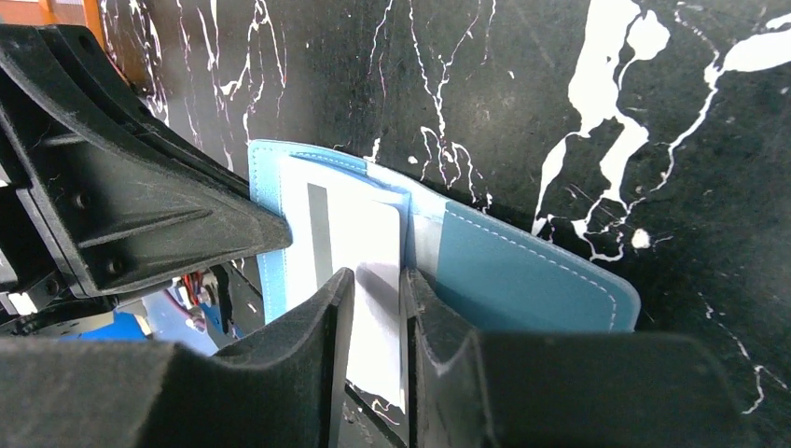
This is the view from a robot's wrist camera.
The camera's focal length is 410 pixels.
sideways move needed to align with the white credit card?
left: 0.5 inches
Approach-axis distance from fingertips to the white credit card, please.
0.7 inches
